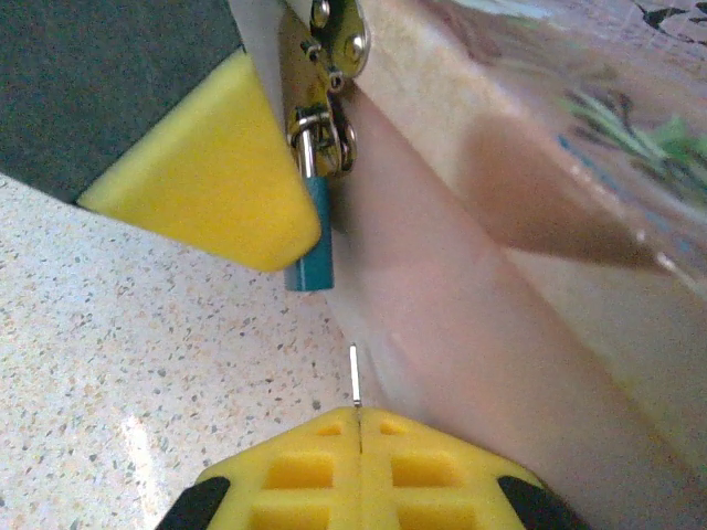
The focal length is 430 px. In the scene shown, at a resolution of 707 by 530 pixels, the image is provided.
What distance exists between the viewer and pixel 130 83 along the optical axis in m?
0.064

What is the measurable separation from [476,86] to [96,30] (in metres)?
0.055

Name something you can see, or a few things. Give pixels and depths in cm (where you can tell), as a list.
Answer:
- pink illustrated tin (530, 277)
- hasp (340, 33): 7.8 cm
- thin silver key (354, 379)
- small padlock (317, 268): 9.4 cm

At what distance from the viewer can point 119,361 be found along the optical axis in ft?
0.632

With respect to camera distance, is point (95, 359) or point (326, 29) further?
point (95, 359)

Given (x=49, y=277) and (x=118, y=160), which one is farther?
(x=49, y=277)

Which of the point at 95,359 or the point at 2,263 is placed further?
the point at 2,263

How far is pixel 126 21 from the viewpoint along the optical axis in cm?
6.2

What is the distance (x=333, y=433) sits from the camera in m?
0.081

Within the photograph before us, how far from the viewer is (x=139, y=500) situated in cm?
16.0

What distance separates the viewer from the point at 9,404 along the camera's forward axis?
0.615 feet

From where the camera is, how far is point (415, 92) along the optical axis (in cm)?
6.7

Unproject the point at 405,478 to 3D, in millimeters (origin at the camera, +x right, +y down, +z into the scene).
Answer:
(9, 36, 73)

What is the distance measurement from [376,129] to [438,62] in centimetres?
2.2

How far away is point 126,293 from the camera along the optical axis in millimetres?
213

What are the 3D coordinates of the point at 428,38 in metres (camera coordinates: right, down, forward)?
(0.011, -0.034, 0.063)

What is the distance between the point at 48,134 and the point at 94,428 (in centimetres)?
15.5

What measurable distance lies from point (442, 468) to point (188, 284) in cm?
17.2
